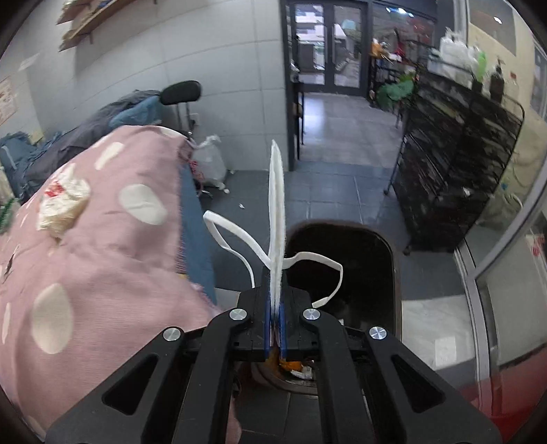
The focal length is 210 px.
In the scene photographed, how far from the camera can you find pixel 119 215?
7.46 inches

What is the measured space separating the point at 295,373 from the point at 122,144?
59.0 cm

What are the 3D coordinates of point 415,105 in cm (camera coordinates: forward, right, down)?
(78.2, 71.7, -59.2)

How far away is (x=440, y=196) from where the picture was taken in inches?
25.68

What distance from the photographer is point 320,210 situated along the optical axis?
3.809 feet

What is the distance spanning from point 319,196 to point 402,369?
4.038 feet

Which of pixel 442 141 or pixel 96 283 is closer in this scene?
pixel 96 283

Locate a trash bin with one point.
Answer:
[342, 259]

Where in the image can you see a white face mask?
(276, 204)

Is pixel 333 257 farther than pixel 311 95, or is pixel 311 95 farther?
pixel 311 95

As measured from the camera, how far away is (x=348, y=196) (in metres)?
1.228

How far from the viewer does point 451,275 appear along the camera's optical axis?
30.61 inches

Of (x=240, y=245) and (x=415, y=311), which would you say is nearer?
(x=415, y=311)

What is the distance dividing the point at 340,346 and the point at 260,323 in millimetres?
34

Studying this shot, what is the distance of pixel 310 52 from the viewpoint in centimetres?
303.9

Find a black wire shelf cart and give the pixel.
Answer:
(457,162)

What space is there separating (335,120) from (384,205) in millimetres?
1850

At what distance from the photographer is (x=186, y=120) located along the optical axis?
1131 mm

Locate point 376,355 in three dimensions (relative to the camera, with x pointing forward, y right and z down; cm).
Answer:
(5.6, 3.5, 4.6)

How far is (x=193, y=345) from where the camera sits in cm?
6.8
